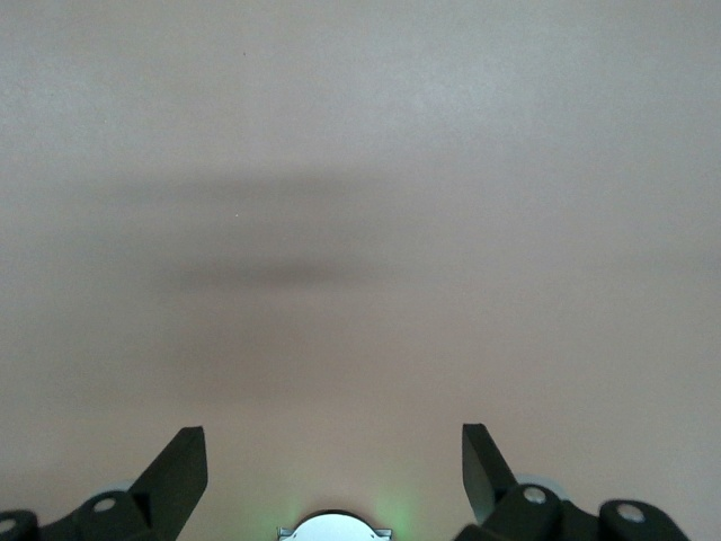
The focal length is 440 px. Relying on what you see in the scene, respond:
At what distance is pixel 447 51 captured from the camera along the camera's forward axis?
0.488m

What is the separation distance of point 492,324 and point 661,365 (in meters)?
0.253

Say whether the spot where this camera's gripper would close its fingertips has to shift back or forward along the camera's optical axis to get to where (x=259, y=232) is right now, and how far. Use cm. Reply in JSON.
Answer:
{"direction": "forward", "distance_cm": 39.5}

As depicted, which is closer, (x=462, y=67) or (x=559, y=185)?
(x=462, y=67)

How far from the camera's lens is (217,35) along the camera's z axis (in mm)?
486

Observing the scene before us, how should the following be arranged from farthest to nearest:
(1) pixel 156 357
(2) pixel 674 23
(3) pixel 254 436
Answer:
(3) pixel 254 436
(1) pixel 156 357
(2) pixel 674 23

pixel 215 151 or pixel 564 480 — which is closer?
pixel 215 151

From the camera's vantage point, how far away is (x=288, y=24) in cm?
48.2

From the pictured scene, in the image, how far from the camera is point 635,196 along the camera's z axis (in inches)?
21.05

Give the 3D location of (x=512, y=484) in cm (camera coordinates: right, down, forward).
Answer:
(3.9, 5.6, 11.3)

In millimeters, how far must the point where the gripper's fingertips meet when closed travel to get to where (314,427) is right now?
523

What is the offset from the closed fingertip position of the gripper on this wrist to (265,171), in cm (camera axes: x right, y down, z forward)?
(-10.9, -18.3, 37.1)

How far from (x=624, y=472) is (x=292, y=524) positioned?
0.537m

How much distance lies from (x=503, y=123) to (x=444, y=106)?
0.072m

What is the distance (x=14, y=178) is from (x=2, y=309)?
19.0 cm

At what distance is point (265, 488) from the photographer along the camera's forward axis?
0.694 metres

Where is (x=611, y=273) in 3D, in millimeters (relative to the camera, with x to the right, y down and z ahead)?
(324, 1, 567)

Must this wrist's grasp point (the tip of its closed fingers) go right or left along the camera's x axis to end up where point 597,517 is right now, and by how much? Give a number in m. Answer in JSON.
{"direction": "right", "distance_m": 0.066}

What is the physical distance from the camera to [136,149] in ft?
1.733

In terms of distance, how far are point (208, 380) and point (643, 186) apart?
0.633m

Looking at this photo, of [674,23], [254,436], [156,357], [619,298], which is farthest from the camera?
[254,436]

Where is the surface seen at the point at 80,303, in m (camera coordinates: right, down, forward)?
(-0.390, 0.043, 0.596)

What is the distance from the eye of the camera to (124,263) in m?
0.576

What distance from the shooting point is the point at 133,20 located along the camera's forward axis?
0.483m

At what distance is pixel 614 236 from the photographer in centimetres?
55.1

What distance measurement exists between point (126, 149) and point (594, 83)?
1.832 feet

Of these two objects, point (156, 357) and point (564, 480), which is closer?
point (156, 357)
